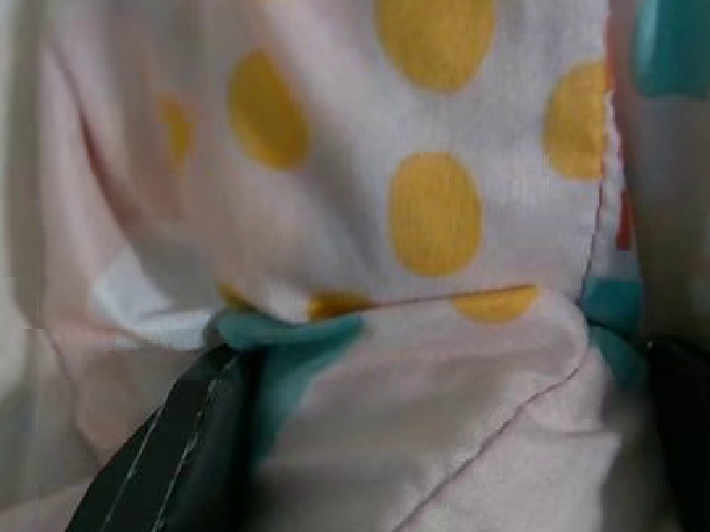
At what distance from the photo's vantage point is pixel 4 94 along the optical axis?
0.106 meters

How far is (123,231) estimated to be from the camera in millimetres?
106

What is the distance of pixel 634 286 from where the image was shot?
9.4cm

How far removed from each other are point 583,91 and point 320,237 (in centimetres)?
3.8

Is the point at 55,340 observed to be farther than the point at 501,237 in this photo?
Yes

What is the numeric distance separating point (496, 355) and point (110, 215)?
0.063 m

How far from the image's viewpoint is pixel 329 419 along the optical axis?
0.088 meters

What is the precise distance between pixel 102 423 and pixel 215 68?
64mm

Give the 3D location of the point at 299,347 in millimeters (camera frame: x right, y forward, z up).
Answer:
(-8, 96, -12)

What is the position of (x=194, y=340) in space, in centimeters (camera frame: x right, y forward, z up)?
(-2.5, 10.5, -1.2)

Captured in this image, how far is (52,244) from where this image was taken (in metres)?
0.107

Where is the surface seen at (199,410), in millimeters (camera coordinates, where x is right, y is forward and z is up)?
(-19, 83, -18)

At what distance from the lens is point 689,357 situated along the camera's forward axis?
8.9 cm

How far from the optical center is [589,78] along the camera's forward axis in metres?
0.075

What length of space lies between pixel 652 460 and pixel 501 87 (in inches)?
2.27

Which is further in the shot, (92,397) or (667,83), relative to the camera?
(92,397)

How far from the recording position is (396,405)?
8.5cm

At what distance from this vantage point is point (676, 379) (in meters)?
0.090

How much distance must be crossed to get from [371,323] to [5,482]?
0.072 metres

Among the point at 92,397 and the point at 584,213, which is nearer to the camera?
the point at 584,213
